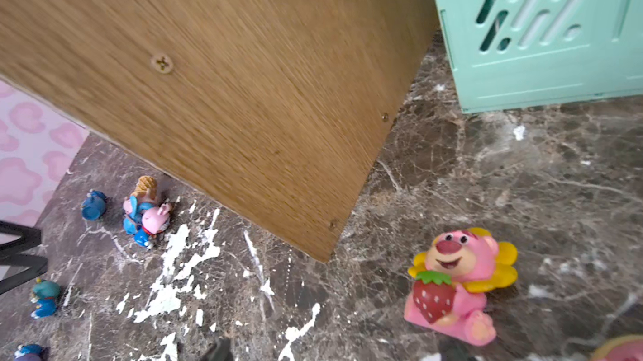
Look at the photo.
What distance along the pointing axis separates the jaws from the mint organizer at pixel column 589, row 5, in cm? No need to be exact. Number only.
11
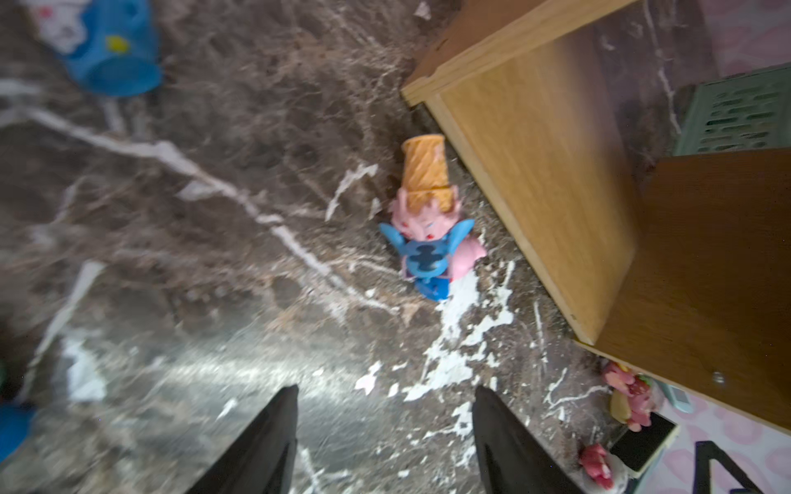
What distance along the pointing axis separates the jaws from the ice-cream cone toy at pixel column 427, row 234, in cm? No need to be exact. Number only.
8
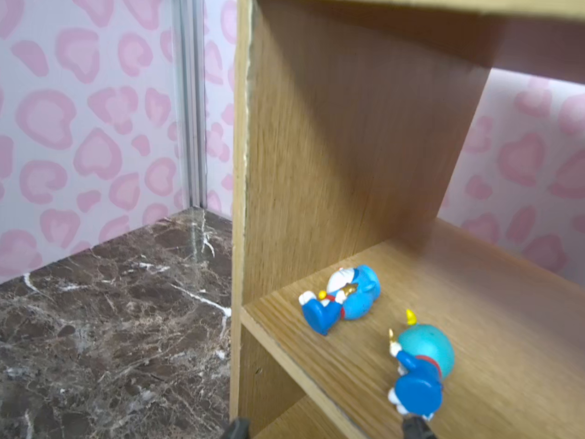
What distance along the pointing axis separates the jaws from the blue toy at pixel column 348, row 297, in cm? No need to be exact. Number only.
8
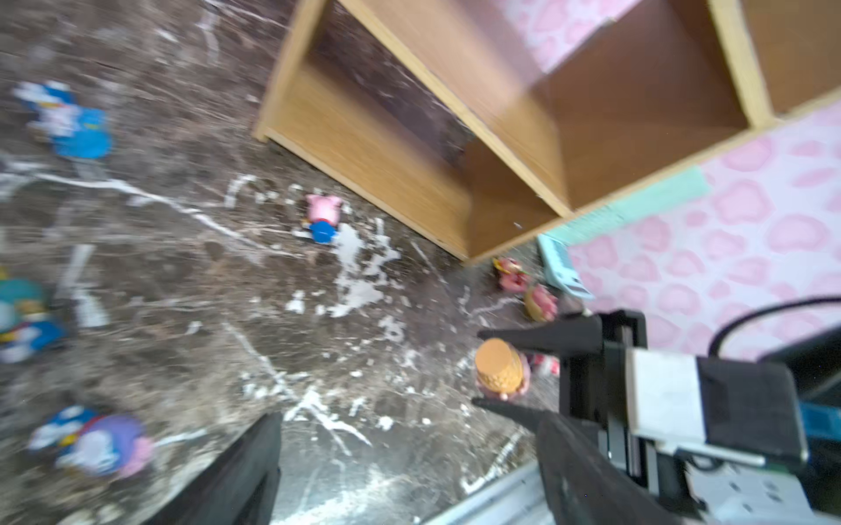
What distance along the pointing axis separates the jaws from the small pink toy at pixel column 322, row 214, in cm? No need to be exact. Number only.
23
